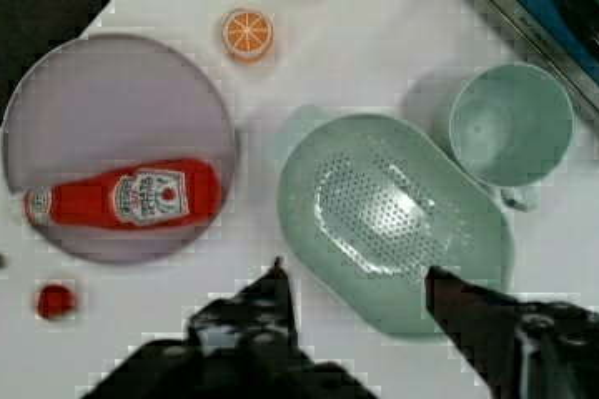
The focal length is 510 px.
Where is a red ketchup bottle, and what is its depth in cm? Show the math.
Position in the image: (160, 195)
Edge pixels: (21, 210), (220, 188)
Size in pixels = sqrt((220 - 21)^2 + (210 - 188)^2) = 200 px
Real size ≈ 21.0 cm
Depth = focal length * real size / size in pixels = 510 * 21.0 / 200 = 53.5 cm
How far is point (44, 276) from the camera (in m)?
0.57
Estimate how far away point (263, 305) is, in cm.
12.9
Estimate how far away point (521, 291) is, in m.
0.57
